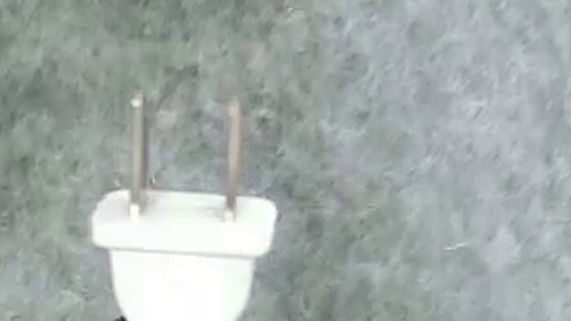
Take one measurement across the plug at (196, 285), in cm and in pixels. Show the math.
Real size ≈ 2.2 cm
Edges: (109, 256), (246, 302)
Size in the image = √((246 − 109)² + (302 − 256)²) = 145 px
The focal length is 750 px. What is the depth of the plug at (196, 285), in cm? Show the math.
Distance from the camera = focal length × real size ÷ size in the image = 750 × 2.2 ÷ 145 = 11.4 cm
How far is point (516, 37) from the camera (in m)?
0.23
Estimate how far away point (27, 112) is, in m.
0.19
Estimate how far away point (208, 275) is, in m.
0.11
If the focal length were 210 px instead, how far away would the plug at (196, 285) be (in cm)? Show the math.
Distance from the camera = focal length × real size ÷ size in the image = 210 × 2.2 ÷ 145 = 3.2 cm
